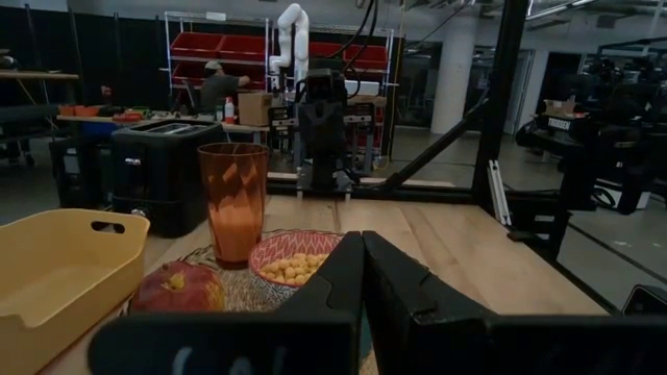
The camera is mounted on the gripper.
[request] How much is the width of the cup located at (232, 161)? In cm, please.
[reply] 6.9 cm
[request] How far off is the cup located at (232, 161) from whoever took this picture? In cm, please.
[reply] 40.5 cm
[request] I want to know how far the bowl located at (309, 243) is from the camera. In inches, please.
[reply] 16.8 in
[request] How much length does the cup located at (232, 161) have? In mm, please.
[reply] 172 mm
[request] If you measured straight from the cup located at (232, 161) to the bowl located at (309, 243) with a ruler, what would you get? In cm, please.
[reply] 13.7 cm
